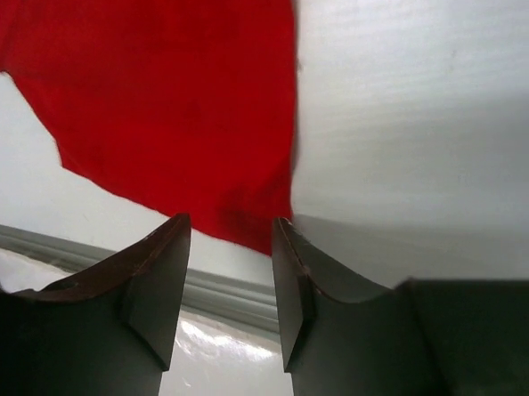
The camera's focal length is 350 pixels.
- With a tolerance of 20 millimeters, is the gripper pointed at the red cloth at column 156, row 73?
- no
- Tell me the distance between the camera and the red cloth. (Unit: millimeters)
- 160 millimeters
